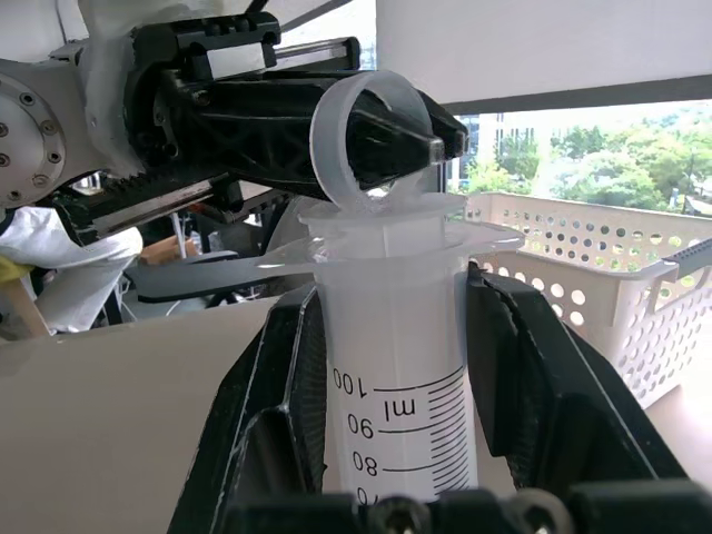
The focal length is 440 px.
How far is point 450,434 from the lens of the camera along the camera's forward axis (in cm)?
9.7

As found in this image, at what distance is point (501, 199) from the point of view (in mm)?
512

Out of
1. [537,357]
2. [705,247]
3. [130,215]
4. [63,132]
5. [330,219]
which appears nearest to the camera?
[537,357]

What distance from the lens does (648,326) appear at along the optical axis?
283 mm

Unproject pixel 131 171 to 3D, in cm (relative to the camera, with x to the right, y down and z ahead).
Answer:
(-7.3, -3.2, 14.6)

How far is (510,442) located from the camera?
77mm

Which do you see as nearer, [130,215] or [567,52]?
[130,215]

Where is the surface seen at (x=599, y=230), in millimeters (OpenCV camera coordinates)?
(243, -34, 425)

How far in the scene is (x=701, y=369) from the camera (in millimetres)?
374

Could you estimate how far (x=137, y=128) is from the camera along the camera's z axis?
0.130 m

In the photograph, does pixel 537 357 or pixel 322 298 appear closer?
pixel 537 357

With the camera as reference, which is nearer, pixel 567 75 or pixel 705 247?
pixel 705 247

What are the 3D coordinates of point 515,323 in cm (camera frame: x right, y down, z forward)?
(2.8, 1.0, 7.4)

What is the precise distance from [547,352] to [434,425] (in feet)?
0.127

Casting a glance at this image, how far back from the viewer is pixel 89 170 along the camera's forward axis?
19.4 centimetres

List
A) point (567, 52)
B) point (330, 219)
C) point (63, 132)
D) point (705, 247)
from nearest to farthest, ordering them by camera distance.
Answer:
point (330, 219) < point (63, 132) < point (705, 247) < point (567, 52)

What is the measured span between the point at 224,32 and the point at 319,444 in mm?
108

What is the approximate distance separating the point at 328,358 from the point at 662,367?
324mm

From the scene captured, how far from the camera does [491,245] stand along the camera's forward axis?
0.093 metres

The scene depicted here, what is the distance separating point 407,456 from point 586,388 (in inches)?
1.84

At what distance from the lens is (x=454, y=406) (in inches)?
3.80

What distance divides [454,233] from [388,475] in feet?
0.181

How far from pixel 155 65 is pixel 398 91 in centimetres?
7.1
